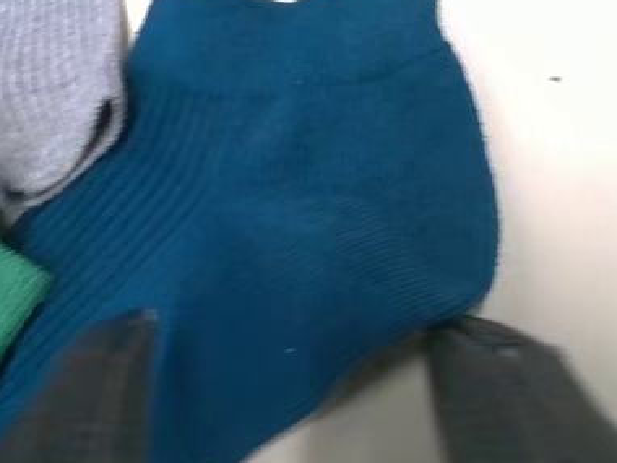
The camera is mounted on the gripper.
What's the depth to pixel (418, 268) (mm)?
96 millimeters

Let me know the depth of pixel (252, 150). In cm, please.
11.5 centimeters

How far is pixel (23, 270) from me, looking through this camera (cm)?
11.5 centimeters

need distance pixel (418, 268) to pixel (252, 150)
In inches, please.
1.5 inches

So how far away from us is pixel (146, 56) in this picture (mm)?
130 millimeters

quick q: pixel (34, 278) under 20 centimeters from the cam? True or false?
true

